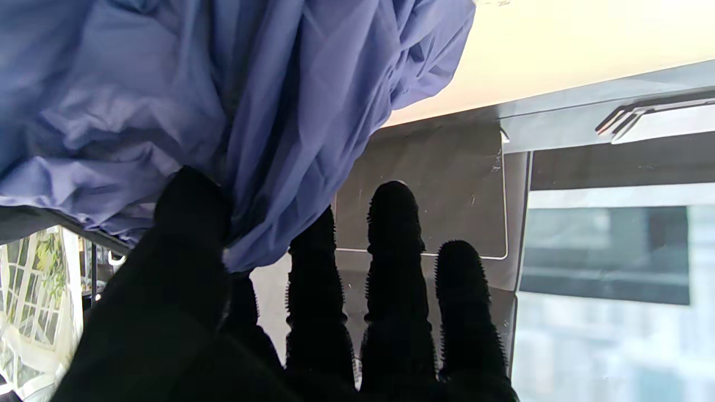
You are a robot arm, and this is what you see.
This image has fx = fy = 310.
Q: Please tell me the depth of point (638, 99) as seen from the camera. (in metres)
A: roughly 0.369 metres
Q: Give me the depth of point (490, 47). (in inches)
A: roughly 11.9 inches
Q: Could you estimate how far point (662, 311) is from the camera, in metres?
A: roughly 0.347 metres
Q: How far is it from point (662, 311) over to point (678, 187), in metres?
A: roughly 0.145 metres
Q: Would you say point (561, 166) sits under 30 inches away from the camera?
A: yes
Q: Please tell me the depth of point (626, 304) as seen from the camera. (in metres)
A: roughly 0.363 metres
